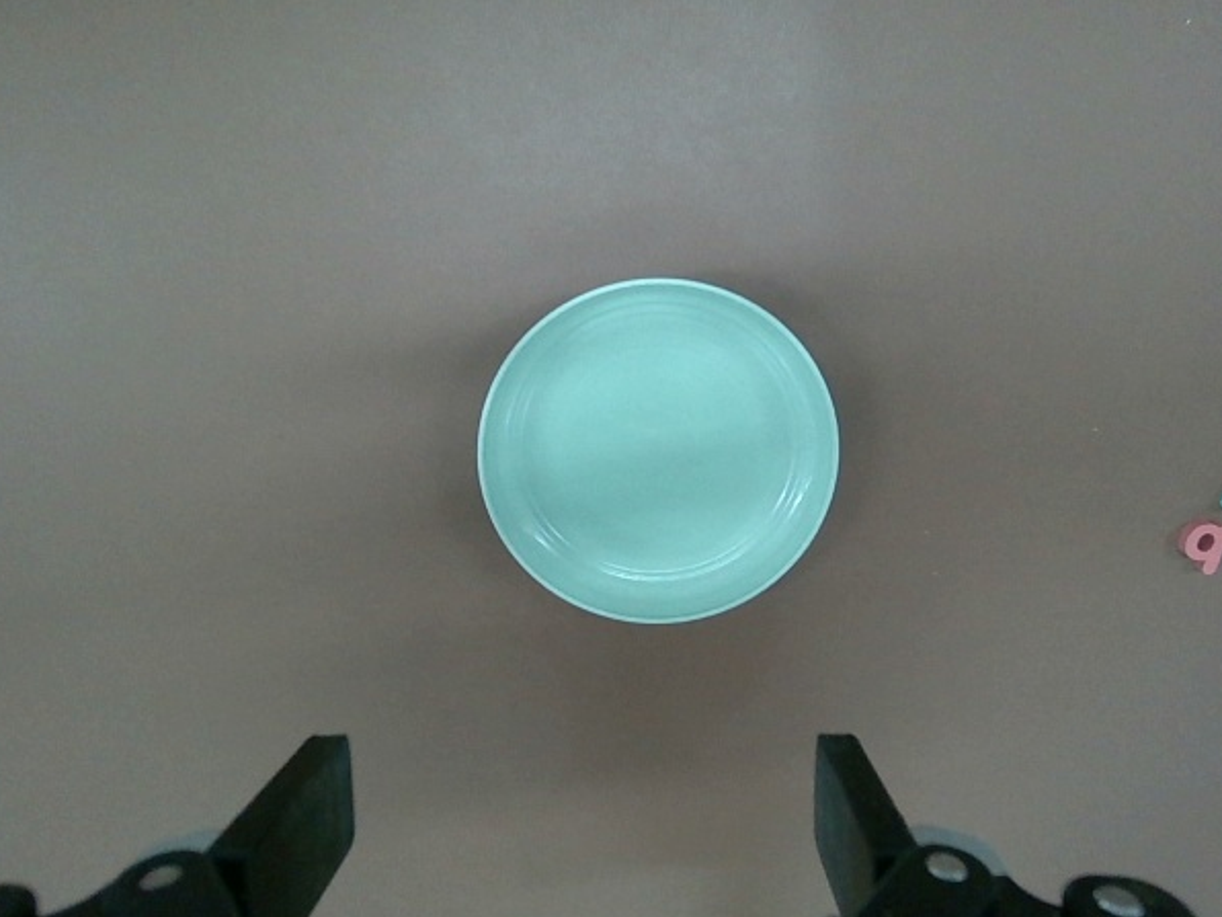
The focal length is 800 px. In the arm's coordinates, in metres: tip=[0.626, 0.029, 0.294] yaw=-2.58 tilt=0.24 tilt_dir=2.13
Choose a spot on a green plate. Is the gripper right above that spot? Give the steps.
Green plate: at (659, 433)
Going straight down, the gripper lands at: (616, 394)
Gap right in the image ≈ 0.024 m
Gap up in the image ≈ -0.023 m
Image right, in the arm's axes = (cos(yaw), sin(yaw)) = (cos(-2.58), sin(-2.58)) = (-0.846, -0.533)
Image up, in the arm's axes = (-sin(yaw), cos(yaw)) = (0.533, -0.846)
Move = gap right × image right + gap up × image up = 0.024 × (-0.846, -0.533) + (-0.023) × (0.533, -0.846) = (-0.033, 0.007) m
New position = tip + move = (0.626, 0.029) + (-0.033, 0.007) = (0.593, 0.036) m
Distance to move = √((-0.033)² + 0.007²) = 0.034 m
Lined up (within 0.02 m)? 0.034 ≥ 0.02, so no
